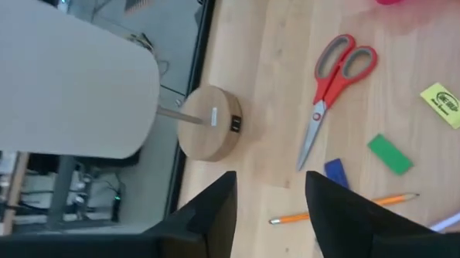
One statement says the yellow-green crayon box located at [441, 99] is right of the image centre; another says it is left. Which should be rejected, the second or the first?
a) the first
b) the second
b
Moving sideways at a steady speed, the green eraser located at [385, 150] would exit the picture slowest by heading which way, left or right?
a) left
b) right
a
